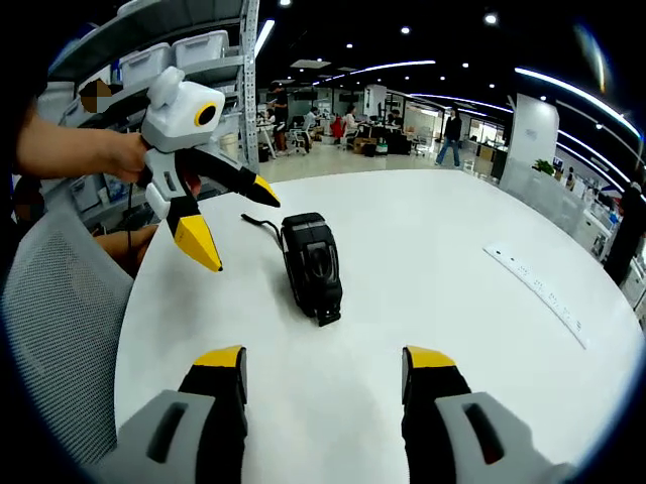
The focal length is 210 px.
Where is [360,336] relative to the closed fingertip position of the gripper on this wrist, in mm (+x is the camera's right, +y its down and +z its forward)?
(28, 20, 65)

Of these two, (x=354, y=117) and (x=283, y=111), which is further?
(x=354, y=117)

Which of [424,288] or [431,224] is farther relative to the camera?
[431,224]

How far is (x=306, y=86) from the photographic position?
4.838 meters

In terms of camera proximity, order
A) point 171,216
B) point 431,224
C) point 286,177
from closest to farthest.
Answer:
point 171,216, point 431,224, point 286,177

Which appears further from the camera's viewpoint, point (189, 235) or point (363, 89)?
point (363, 89)

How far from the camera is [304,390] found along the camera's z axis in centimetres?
14.5

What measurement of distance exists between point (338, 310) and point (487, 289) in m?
0.210

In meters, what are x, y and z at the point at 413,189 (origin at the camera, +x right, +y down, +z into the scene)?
(0.236, -0.169, 0.536)

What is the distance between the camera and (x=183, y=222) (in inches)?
4.91

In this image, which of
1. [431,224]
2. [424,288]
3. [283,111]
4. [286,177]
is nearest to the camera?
[424,288]

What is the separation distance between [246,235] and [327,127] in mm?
5533

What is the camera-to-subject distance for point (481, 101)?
3.566 m

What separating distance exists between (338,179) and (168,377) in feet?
1.853

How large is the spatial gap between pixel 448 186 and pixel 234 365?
0.726 m

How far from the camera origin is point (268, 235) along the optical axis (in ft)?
1.100

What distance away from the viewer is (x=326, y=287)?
0.196 meters

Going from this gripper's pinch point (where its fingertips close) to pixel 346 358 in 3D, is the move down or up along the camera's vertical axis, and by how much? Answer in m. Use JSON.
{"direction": "down", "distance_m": 0.034}

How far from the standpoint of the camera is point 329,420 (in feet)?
0.406

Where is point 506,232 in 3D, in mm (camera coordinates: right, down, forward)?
(411, -42, 362)

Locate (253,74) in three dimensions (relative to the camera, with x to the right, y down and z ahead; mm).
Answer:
(-320, -768, 647)

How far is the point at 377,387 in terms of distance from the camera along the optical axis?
14.6cm

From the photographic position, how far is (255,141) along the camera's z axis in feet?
2.755

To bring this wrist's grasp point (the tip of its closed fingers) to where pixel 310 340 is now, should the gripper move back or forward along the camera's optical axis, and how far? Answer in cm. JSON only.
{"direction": "forward", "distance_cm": 6.1}

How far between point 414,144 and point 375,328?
5593 millimetres

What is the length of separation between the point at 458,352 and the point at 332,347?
0.127 m

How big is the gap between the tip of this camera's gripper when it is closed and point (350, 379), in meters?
0.057
